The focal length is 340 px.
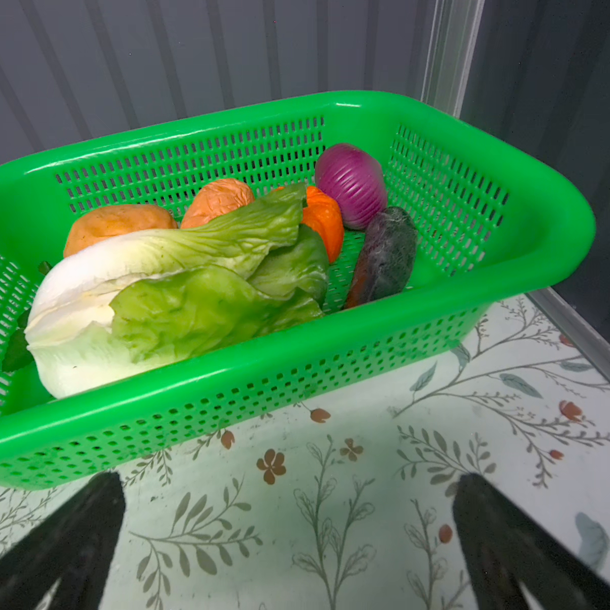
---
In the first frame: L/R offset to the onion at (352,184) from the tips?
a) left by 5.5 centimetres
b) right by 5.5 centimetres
b

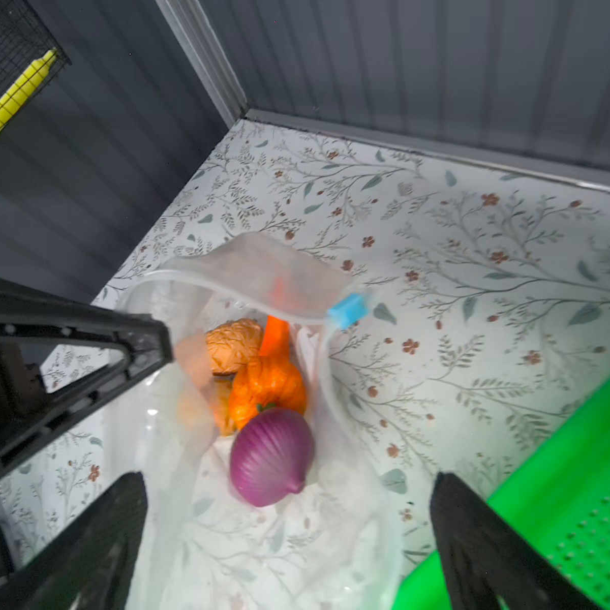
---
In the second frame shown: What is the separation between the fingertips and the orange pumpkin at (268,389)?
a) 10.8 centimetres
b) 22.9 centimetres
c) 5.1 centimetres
b

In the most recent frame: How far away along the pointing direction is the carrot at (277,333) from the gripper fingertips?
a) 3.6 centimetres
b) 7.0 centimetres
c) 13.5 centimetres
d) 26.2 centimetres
d

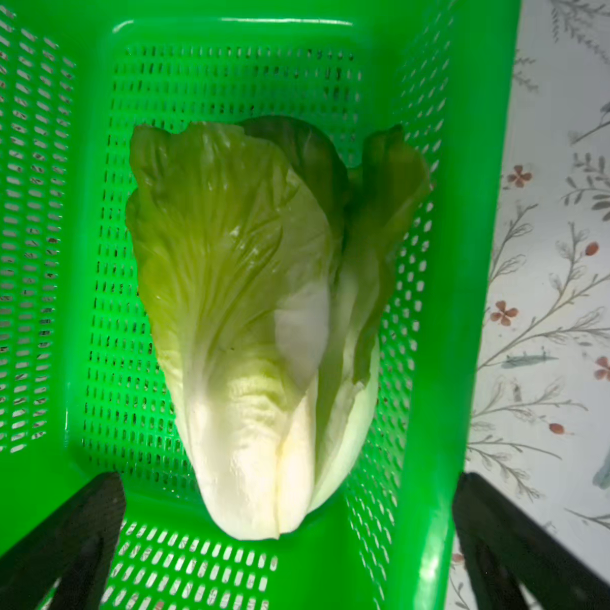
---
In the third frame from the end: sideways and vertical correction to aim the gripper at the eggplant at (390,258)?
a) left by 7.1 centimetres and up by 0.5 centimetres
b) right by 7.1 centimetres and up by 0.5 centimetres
b

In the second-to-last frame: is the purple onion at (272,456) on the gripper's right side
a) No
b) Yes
a

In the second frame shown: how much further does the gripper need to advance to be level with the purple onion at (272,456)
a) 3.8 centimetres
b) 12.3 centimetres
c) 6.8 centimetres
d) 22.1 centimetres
b

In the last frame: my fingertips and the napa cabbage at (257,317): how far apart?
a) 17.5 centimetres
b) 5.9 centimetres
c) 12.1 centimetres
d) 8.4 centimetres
b

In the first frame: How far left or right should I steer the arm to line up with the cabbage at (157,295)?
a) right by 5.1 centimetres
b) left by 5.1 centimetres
b

